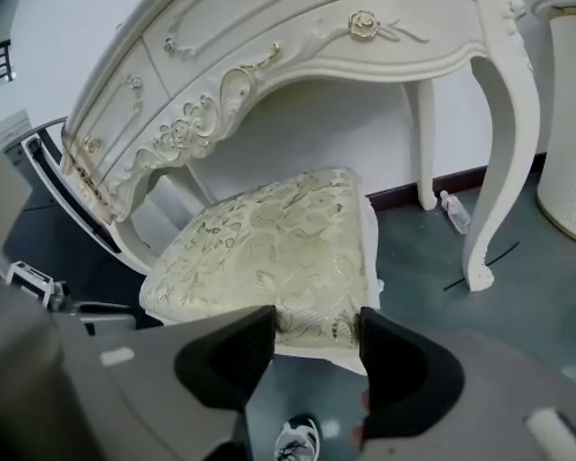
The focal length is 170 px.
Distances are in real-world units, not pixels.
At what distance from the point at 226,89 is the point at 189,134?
0.082 meters

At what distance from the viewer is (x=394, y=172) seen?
0.586m

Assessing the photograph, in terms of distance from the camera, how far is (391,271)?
1.652 feet

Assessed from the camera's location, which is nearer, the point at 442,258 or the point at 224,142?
the point at 442,258

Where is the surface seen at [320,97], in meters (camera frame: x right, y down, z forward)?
(0.091, -0.429, 0.472)

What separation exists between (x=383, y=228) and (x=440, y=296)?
34.4cm

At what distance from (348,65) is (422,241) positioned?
60.7cm

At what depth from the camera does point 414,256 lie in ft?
1.610

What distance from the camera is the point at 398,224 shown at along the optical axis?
0.614 metres

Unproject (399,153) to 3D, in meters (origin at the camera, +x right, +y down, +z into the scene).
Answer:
(0.407, -0.291, 0.535)

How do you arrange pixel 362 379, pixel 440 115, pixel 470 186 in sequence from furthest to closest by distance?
pixel 470 186
pixel 440 115
pixel 362 379

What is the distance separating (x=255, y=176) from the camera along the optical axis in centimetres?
72.7

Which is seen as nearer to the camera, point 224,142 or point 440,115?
point 440,115

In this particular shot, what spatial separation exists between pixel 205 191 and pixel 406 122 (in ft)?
2.877

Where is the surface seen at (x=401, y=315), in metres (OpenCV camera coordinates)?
(0.309, 0.244, 0.398)

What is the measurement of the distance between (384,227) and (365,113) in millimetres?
440

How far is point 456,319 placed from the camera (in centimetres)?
29.9

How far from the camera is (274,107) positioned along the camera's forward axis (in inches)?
20.54

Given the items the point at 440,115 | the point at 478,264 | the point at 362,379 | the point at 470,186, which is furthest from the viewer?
the point at 470,186

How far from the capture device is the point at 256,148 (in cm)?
63.8

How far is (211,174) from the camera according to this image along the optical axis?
29.61 inches

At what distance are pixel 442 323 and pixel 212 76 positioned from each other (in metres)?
0.670
